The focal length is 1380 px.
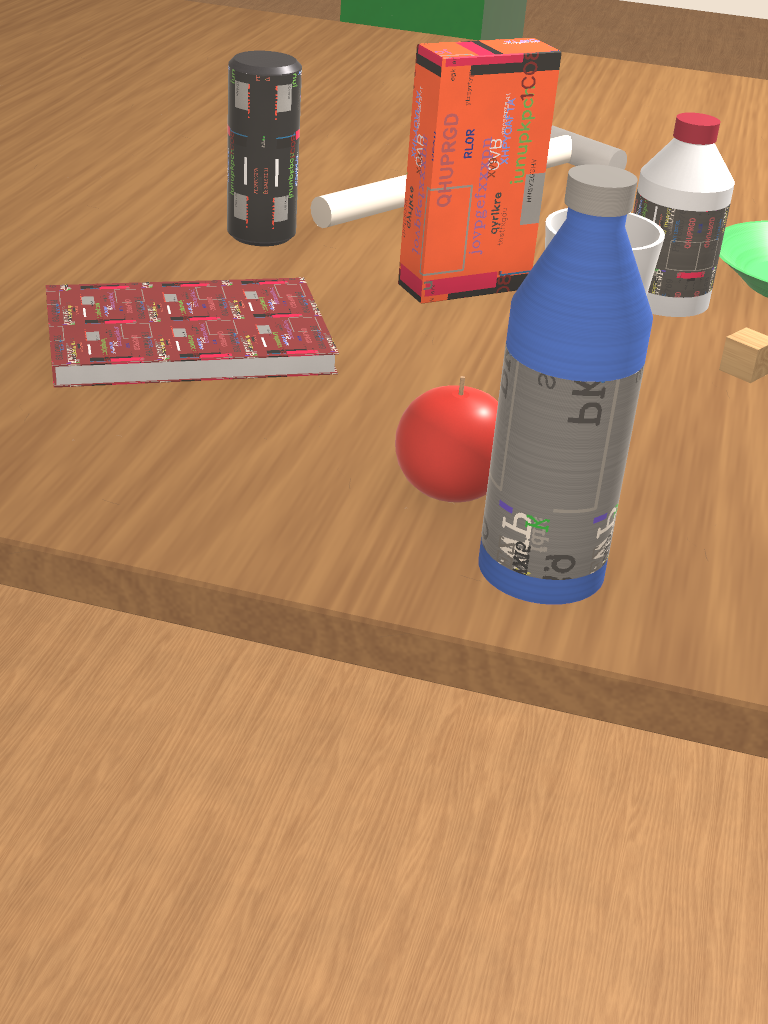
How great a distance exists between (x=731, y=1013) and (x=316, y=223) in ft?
2.73

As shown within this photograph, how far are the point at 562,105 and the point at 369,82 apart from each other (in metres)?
0.20

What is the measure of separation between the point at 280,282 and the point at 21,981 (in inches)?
28.79

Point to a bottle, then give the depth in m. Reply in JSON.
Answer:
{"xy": [686, 214], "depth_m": 0.947}

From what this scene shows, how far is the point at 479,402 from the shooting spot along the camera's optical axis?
0.73 m

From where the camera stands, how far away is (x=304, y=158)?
1227 mm

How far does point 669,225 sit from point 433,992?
0.76 meters

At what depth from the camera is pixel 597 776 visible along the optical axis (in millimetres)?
1572

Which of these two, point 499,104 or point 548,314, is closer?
point 548,314

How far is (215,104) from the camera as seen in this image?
134.5 centimetres

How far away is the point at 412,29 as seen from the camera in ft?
9.56

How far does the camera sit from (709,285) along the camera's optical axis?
3.242 ft

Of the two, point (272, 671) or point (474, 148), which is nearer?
point (474, 148)

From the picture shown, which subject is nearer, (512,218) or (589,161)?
(512,218)

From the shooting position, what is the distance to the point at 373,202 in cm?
109.8

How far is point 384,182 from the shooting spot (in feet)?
3.65

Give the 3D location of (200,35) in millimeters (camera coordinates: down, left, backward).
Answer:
(-540, 208, -1564)

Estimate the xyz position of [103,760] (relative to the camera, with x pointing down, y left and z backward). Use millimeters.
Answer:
(277, 313, -1539)
